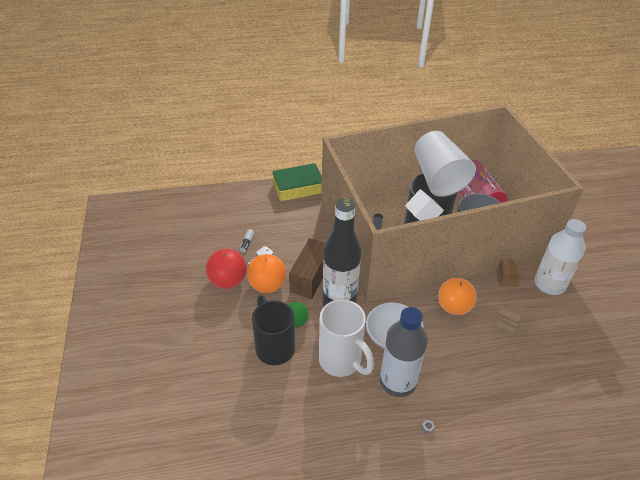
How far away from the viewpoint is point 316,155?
2372mm

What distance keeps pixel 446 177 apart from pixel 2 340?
4.556 feet

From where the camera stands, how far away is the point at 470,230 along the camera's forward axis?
0.999 meters

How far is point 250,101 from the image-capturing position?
8.617 ft

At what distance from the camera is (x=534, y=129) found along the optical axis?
251.3 cm

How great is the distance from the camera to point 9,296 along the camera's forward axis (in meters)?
1.866

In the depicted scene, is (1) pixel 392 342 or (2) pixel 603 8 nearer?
(1) pixel 392 342

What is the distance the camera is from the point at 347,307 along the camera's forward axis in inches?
36.40

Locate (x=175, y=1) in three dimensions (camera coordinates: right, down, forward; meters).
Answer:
(-0.790, -1.304, 3.286)

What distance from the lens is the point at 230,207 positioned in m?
1.216

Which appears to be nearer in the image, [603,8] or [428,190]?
[428,190]

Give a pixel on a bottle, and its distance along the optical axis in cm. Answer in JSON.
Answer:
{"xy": [342, 256], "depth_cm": 92.9}

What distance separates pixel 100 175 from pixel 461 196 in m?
1.550

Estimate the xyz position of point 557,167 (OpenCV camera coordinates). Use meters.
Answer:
(0.418, -0.128, 1.058)

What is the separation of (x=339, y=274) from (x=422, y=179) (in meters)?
0.296

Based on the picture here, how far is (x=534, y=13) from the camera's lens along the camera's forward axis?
3.248 metres

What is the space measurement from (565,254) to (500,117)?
33.4 centimetres

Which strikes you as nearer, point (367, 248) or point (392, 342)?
point (392, 342)

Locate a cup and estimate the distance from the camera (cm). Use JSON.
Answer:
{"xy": [439, 156], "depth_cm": 104.3}
